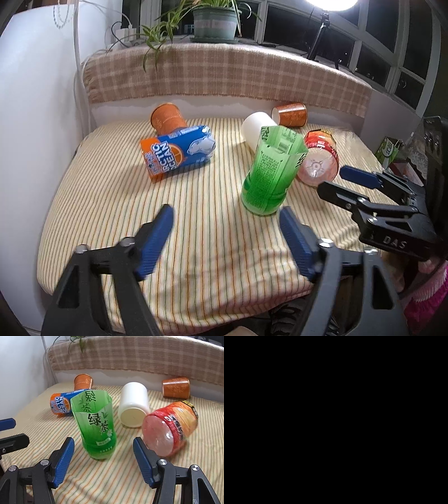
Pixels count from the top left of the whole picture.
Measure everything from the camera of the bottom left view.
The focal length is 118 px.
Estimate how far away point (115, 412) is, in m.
0.311
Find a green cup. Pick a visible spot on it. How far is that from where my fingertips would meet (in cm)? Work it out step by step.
Where the fingertips would meet: at (104, 440), depth ≈ 12.9 cm
Green cup: at (95, 427), depth ≈ 15.5 cm
Forward = object depth - fingertip depth = 15.5 - 12.9 = 2.6 cm
Right of the fingertips ≈ -1.2 cm
Down from the fingertips ≈ -1.1 cm
Straight-line distance = sqrt(forward^2 + right^2 + down^2) = sqrt(2.6^2 + (-1.2)^2 + (-1.1)^2) = 3.1 cm
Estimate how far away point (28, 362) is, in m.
0.434
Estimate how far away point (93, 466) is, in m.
0.197
